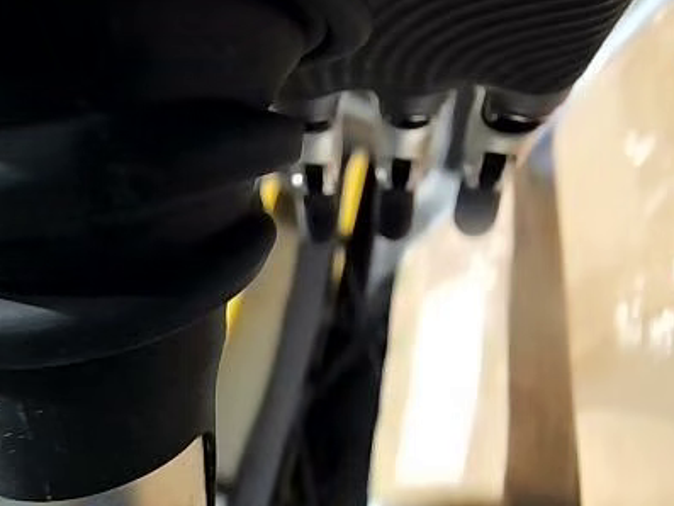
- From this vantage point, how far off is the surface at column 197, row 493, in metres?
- ~0.09 metres
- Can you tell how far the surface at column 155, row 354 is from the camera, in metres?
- ~0.07 metres
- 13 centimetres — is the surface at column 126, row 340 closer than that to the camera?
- yes
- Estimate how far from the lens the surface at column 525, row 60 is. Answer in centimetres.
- ~9 centimetres
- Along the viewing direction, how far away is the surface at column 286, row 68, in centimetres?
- ~7 centimetres
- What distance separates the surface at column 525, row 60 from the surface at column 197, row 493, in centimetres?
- ~10 centimetres
